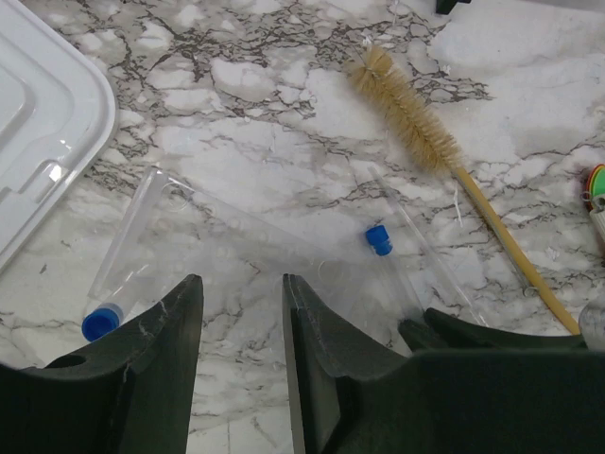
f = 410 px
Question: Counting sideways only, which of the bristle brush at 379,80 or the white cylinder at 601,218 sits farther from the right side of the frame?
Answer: the bristle brush

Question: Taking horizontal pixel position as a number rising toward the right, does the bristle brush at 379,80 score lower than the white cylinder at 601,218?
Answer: yes

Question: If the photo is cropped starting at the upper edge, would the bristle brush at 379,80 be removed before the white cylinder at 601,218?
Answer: yes

